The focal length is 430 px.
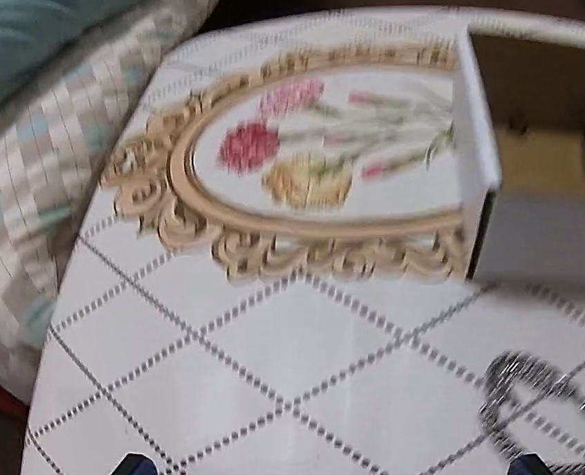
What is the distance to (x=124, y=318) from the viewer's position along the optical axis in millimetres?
224

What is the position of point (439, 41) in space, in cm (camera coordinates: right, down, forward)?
(11.0, -16.2, 30.1)

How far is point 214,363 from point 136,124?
0.726 feet

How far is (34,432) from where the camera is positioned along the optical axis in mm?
199

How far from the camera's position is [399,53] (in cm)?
30.0

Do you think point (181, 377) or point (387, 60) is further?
point (387, 60)

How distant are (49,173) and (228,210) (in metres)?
0.18

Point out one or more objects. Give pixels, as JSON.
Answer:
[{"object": "silver chain bracelet", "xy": [551, 423]}]

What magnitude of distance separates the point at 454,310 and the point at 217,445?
0.13 m

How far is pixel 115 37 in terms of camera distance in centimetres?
41.4

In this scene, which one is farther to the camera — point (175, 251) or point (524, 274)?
point (175, 251)

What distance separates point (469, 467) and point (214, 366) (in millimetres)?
126

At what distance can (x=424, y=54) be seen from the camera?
11.58 inches

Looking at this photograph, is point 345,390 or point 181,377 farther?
point 181,377

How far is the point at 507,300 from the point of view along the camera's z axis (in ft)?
0.59

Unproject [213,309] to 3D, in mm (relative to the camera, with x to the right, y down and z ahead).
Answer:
(-41, 36, 213)

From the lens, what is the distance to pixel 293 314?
20.1cm

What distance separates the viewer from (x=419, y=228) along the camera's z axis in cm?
21.1
